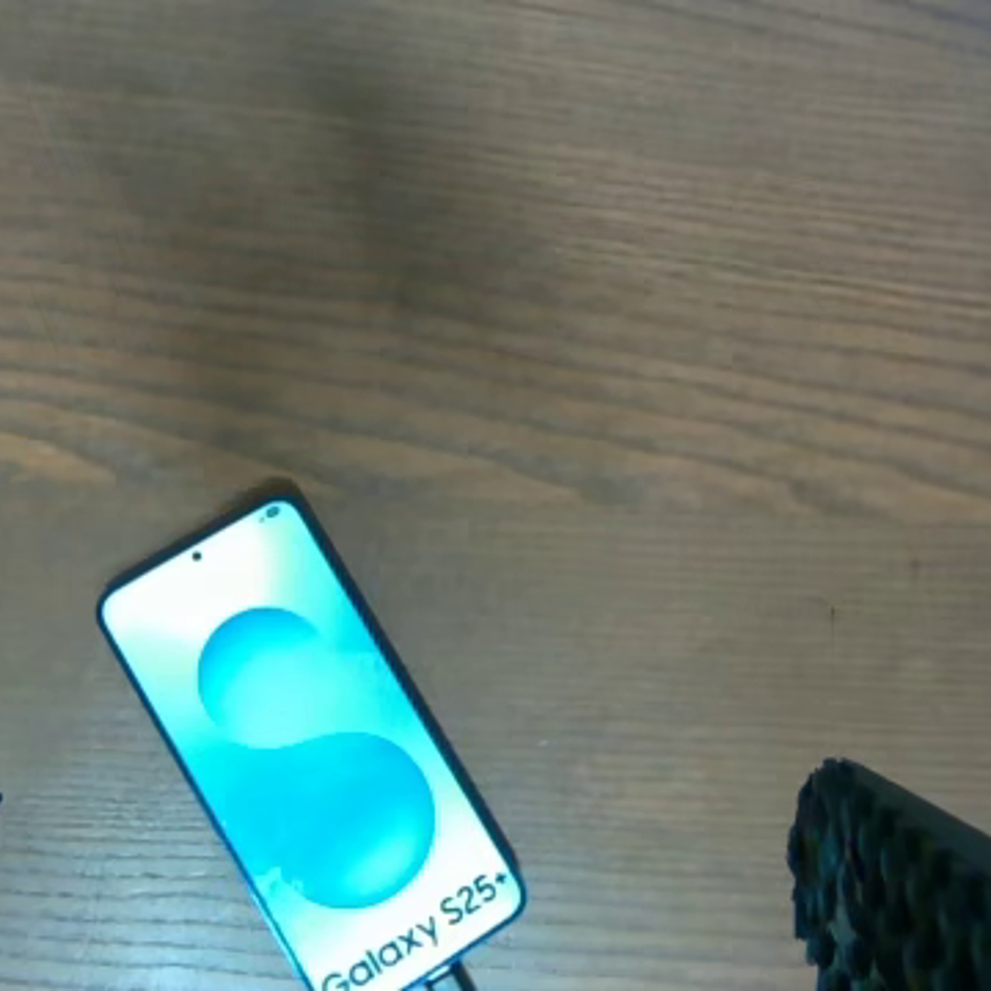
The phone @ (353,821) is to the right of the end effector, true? No
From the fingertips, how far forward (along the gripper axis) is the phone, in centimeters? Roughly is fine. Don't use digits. Fourteen centimetres
